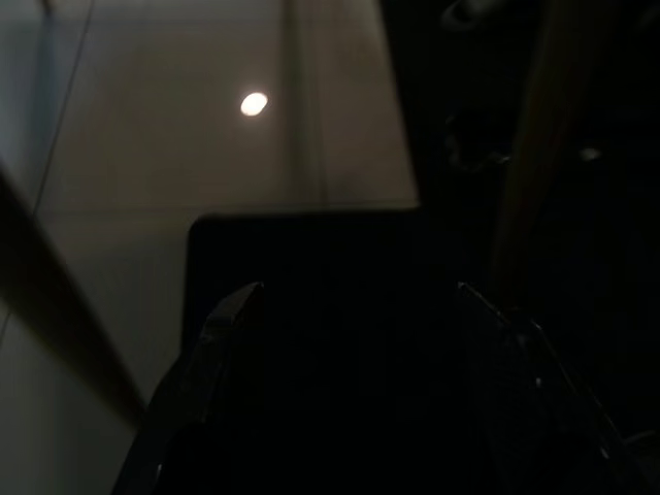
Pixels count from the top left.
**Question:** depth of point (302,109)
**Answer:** ~995 mm

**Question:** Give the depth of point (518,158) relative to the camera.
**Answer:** ~478 mm

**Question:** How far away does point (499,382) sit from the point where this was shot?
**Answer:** ~84 mm

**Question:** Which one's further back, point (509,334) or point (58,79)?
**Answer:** point (58,79)

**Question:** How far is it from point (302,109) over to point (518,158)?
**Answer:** ~636 mm

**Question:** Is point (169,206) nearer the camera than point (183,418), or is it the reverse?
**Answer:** point (183,418)

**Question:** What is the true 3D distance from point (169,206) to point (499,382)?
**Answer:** ~877 mm

